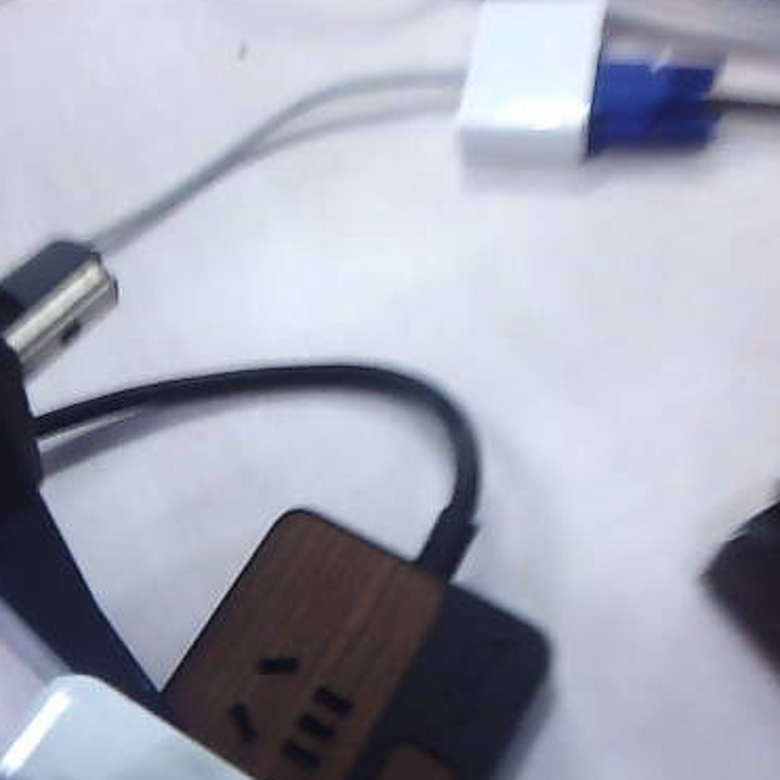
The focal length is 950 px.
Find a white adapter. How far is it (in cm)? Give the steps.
Location: (528, 89)
Opposite edges: (470, 67), (593, 85)
Apparent size = √((593 - 470)² + (85 - 67)²) = 124 px
Real size ≈ 4.0 cm
Depth = focal length × real size / apparent size = 950 × 4.0 / 124 = 30.6 cm
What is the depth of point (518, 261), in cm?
28.9
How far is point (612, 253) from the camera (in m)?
0.284
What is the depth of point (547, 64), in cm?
30.4
